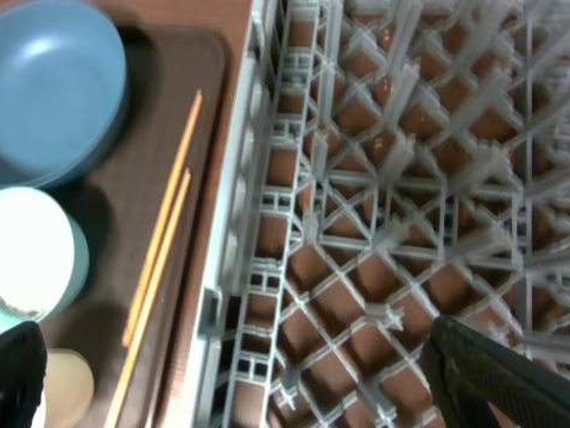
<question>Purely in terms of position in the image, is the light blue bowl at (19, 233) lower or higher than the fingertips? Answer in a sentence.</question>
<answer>In the image, the light blue bowl at (19, 233) appears higher than the fingertips.</answer>
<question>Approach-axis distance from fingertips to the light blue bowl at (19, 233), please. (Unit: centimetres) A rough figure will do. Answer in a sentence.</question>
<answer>Measured along the approach axis, the fingertips are short of the light blue bowl at (19, 233) by 25 centimeters.</answer>
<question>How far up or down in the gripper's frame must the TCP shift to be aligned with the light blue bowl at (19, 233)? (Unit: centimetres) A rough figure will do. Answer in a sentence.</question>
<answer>The TCP, moving up or down in the gripper's frame to center on the light blue bowl at (19, 233), needs to go 10 centimeters down.</answer>
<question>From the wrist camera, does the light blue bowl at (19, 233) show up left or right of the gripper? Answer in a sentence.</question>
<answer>To line up with the light blue bowl at (19, 233), the gripper must shift left.</answer>
